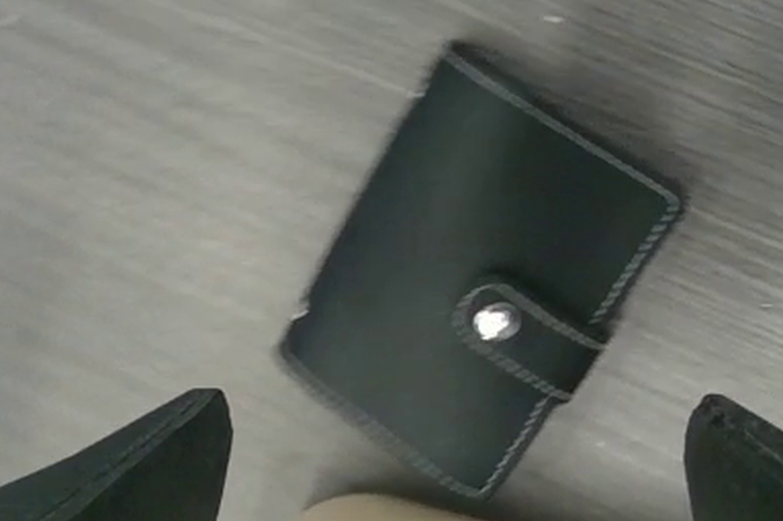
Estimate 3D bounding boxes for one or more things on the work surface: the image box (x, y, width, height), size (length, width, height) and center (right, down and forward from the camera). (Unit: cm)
black leather wallet: [280, 43, 403, 453], [10.2, 7.6, 2.7], [2.2, 0.5, 24.0] cm

